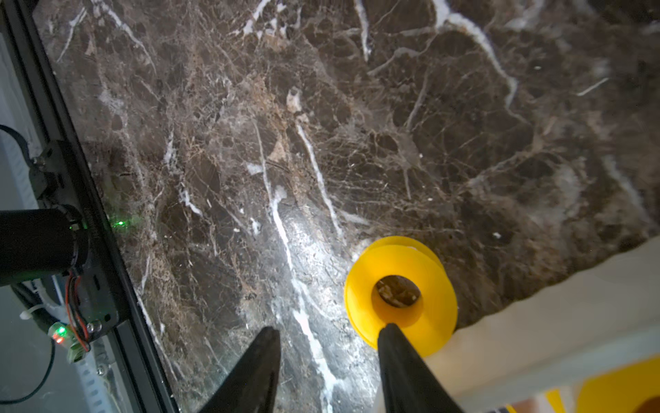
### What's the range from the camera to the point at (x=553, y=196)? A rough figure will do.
12 centimeters

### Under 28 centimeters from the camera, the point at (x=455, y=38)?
Yes

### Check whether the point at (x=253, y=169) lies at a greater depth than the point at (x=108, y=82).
No

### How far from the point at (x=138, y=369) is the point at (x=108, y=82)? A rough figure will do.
27 centimeters

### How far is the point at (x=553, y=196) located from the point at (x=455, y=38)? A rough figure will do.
10 centimeters

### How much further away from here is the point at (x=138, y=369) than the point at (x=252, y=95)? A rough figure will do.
5 centimeters

